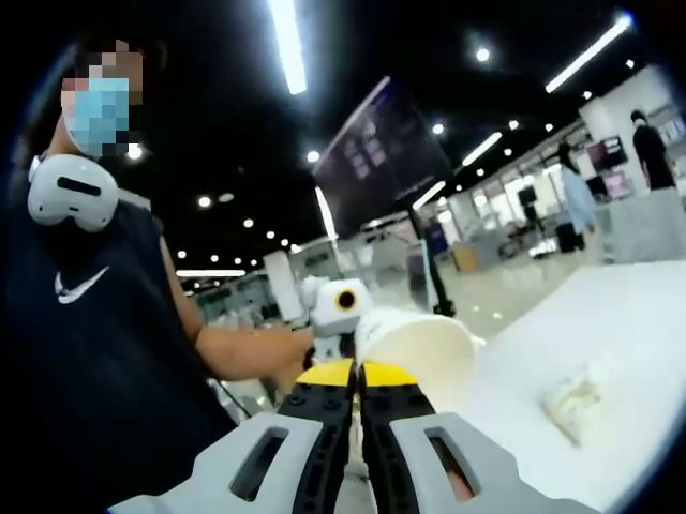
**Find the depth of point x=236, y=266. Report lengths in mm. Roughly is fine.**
I'd estimate 5647 mm.

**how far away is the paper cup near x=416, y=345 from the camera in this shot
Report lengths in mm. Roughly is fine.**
I'd say 110 mm.

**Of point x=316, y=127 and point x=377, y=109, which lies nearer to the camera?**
Pretty sure it's point x=377, y=109.

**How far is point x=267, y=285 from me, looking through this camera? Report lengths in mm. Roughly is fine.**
The camera is 5798 mm from point x=267, y=285.

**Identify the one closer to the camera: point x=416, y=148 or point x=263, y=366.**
It's point x=263, y=366.

